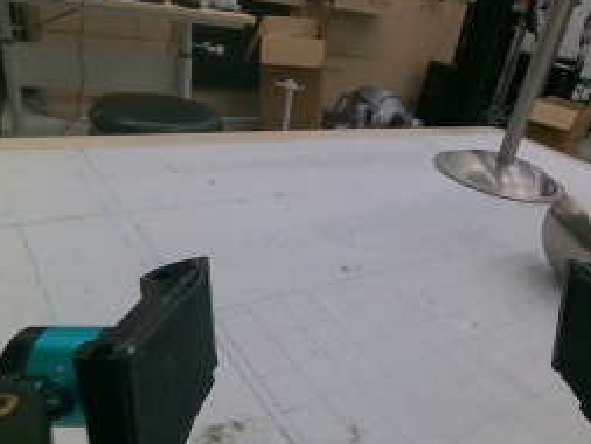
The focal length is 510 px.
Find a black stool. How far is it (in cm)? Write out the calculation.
Location: (124, 113)
Endpoints: (89, 114), (216, 114)
Size in pixels = 216 - 89 = 127 px
True size ≈ 29.7 cm
Depth = focal length * true size / size in pixels = 510 * 29.7 / 127 = 119.3 cm
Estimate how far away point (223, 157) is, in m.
0.47
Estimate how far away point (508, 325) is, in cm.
30.9
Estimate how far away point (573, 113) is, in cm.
281.1
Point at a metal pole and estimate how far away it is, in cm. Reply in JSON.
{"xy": [547, 43], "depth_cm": 50.4}
